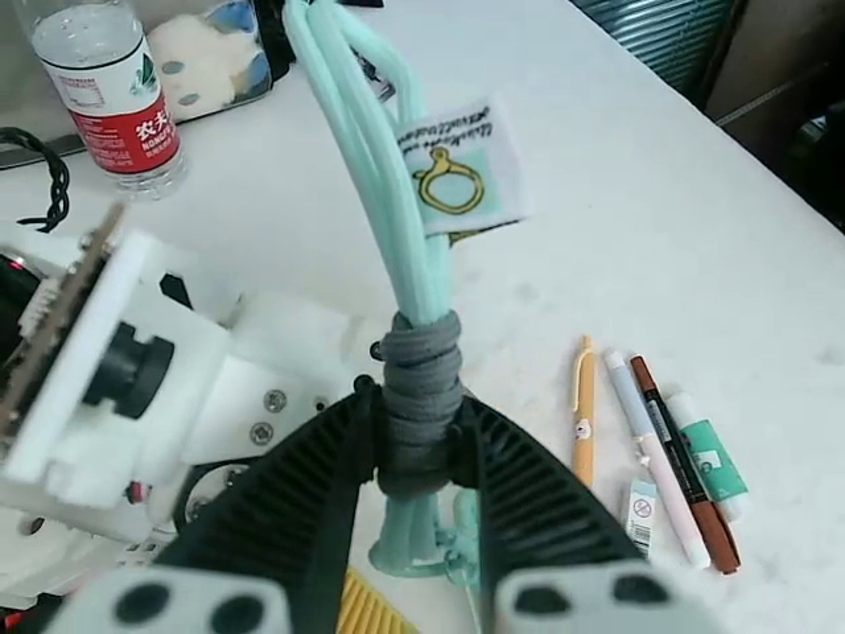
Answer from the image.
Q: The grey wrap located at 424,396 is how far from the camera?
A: ~0.124 meters
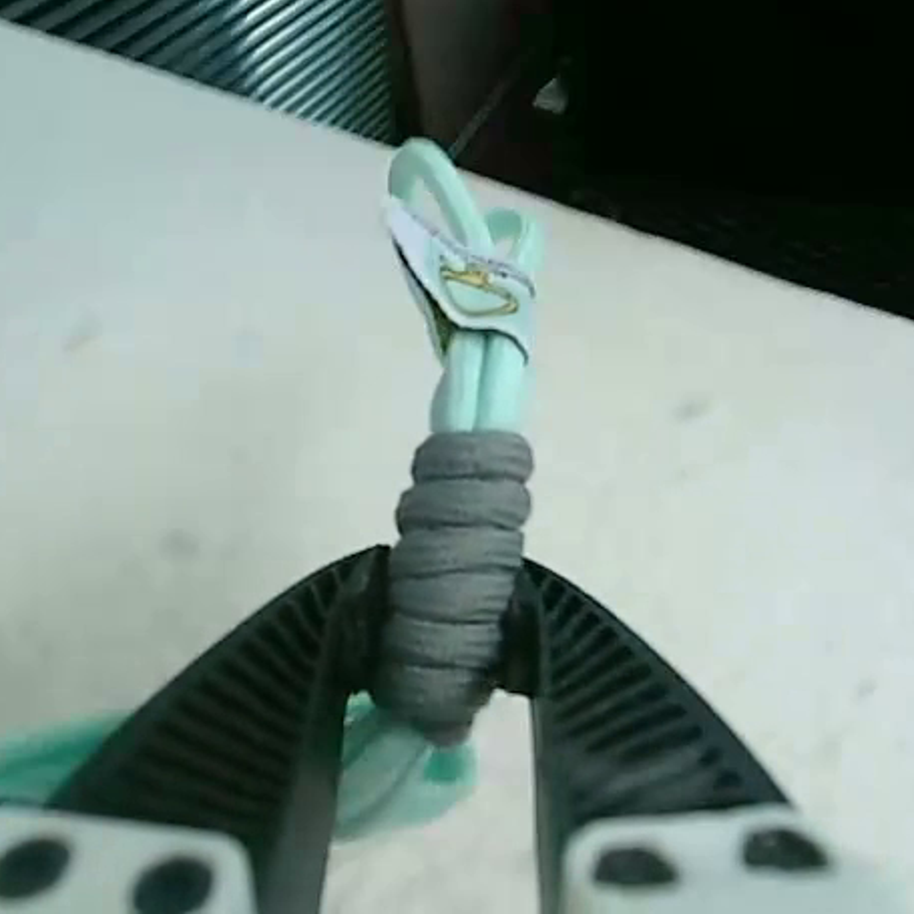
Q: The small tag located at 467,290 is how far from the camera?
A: ~0.144 meters
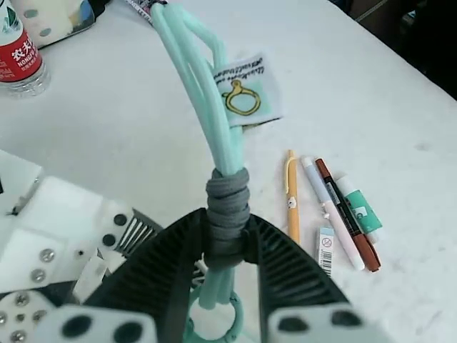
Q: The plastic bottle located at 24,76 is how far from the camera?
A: ~0.386 meters
